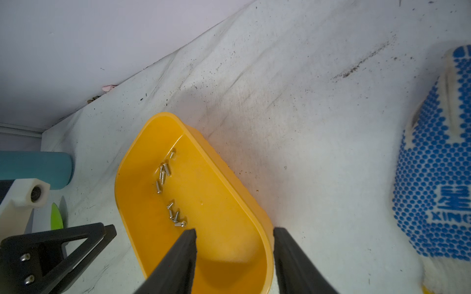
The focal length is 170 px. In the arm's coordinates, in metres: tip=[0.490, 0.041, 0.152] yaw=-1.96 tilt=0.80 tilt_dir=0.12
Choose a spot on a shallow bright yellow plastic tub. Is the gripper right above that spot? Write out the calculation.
Shallow bright yellow plastic tub: at (218, 207)
Going straight down, the gripper lands at: (281, 208)
Error right in the image ≈ -0.094 m
Error up in the image ≈ -0.004 m
Image right, in the arm's axes = (cos(yaw), sin(yaw)) = (cos(-1.96), sin(-1.96)) = (-0.379, -0.925)
Image up, in the arm's axes = (-sin(yaw), cos(yaw)) = (0.925, -0.379)
Move = error right * image right + error up * image up = -0.094 * (-0.379, -0.925) + (-0.004) * (0.925, -0.379) = (0.032, 0.088) m
New position = tip + move = (0.490, 0.041) + (0.032, 0.088) = (0.522, 0.129) m
Distance to move = sqrt(0.032^2 + 0.088^2) = 0.094 m
Lined up (within 0.02 m)? 0.094 >= 0.02, so no
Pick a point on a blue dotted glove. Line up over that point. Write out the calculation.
Blue dotted glove: at (421, 163)
Going straight down, the gripper lands at: (281, 208)
Error right in the image ≈ 0.126 m
Error up in the image ≈ 0.045 m
Image right, in the arm's axes = (cos(yaw), sin(yaw)) = (cos(-1.96), sin(-1.96)) = (-0.379, -0.925)
Image up, in the arm's axes = (-sin(yaw), cos(yaw)) = (0.925, -0.379)
Move = error right * image right + error up * image up = 0.126 * (-0.379, -0.925) + 0.045 * (0.925, -0.379) = (-0.006, -0.134) m
New position = tip + move = (0.490, 0.041) + (-0.006, -0.134) = (0.484, -0.093) m
Distance to move = sqrt((-0.006)^2 + (-0.134)^2) = 0.134 m
Already lined up (within 0.02 m)? 0.134 >= 0.02, so no
